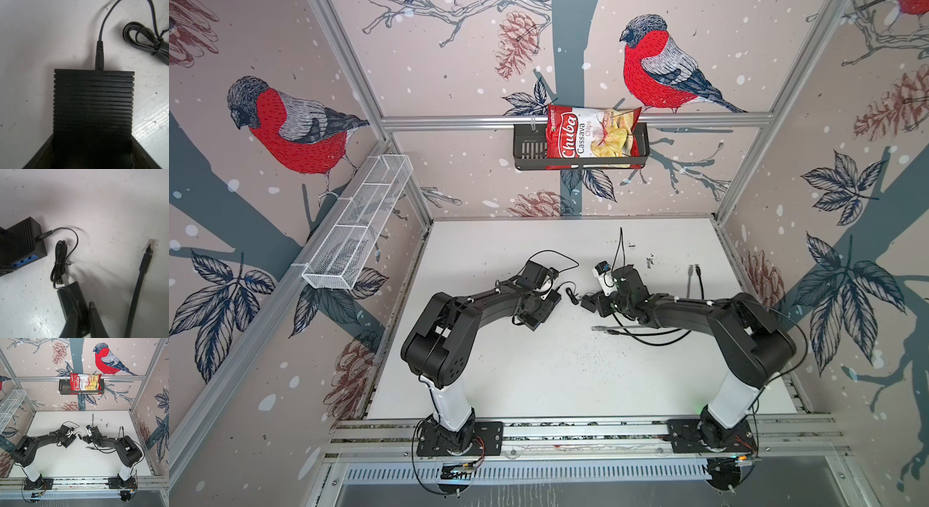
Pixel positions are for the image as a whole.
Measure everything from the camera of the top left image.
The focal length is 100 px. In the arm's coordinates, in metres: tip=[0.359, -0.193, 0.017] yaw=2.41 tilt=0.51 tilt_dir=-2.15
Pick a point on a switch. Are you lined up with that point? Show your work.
Switch: at (93, 99)
Going straight down, the gripper lands at: (90, 132)
Error right in the picture ≈ 0.004 m
Error up in the picture ≈ 0.037 m
Picture right, in the arm's axes = (cos(yaw), sin(yaw)) = (cos(2.41), sin(2.41)) = (-0.744, 0.668)
Picture up, in the arm's axes = (-sin(yaw), cos(yaw)) = (-0.668, -0.744)
Move = error right × picture right + error up × picture up = 0.004 × (-0.744, 0.668) + 0.037 × (-0.668, -0.744) = (-0.028, -0.025) m
Goal = tip + move = (0.359, -0.193) + (-0.028, -0.025) = (0.331, -0.218) m
Length of the move = √((-0.028)² + (-0.025)²) = 0.038 m
Lined up (within 0.02 m)? 0.038 ≥ 0.02, so no
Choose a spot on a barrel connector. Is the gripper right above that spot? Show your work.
Barrel connector: at (99, 58)
Going straight down, the gripper lands at: (90, 132)
Error right in the picture ≈ 0.010 m
Error up in the picture ≈ 0.070 m
Picture right, in the arm's axes = (cos(yaw), sin(yaw)) = (cos(2.41), sin(2.41)) = (-0.744, 0.668)
Picture up, in the arm's axes = (-sin(yaw), cos(yaw)) = (-0.668, -0.744)
Move = error right × picture right + error up × picture up = 0.010 × (-0.744, 0.668) + 0.070 × (-0.668, -0.744) = (-0.054, -0.045) m
Goal = tip + move = (0.359, -0.193) + (-0.054, -0.045) = (0.305, -0.238) m
Length of the move = √((-0.054)² + (-0.045)²) = 0.070 m
Lined up (within 0.02 m)? 0.070 ≥ 0.02, so no
